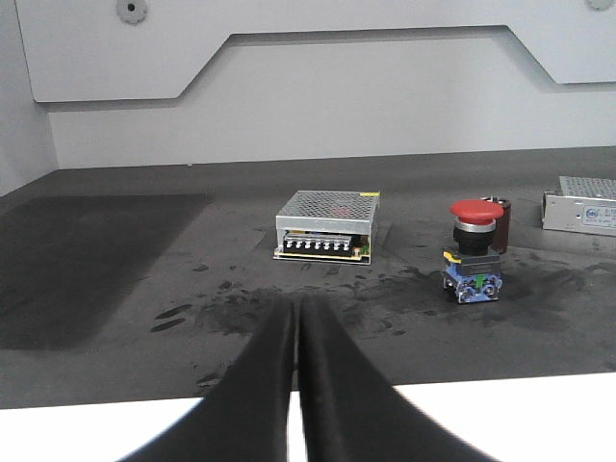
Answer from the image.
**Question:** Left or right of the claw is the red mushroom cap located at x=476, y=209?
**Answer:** right

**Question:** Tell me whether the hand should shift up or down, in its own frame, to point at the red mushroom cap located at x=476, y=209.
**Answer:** down

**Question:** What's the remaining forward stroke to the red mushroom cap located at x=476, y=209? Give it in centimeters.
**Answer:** 23.9 cm

